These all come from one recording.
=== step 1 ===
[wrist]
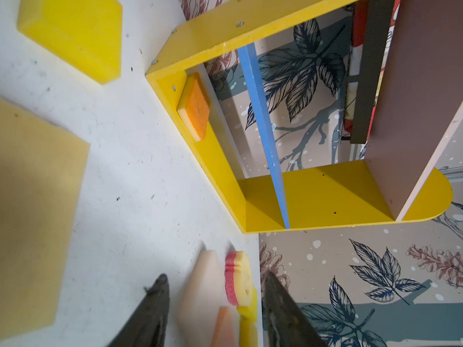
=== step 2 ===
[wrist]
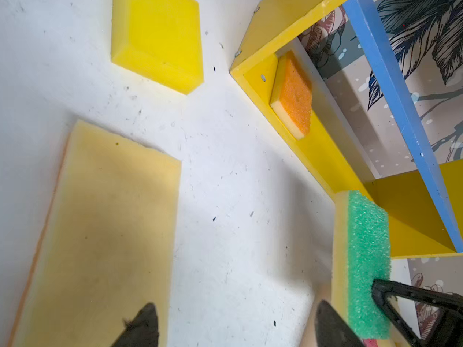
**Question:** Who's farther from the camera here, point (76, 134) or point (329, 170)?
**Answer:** Point (329, 170)

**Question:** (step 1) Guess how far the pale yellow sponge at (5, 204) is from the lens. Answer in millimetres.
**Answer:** Approx. 96 millimetres

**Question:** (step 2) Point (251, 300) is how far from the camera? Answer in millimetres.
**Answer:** Approx. 230 millimetres

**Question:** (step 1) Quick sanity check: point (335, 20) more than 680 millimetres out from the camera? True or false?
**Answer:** False

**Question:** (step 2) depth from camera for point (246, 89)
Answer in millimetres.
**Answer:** Approx. 309 millimetres

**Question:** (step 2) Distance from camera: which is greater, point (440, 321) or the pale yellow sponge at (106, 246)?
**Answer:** Point (440, 321)

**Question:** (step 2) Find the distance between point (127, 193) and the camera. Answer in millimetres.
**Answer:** Approx. 149 millimetres

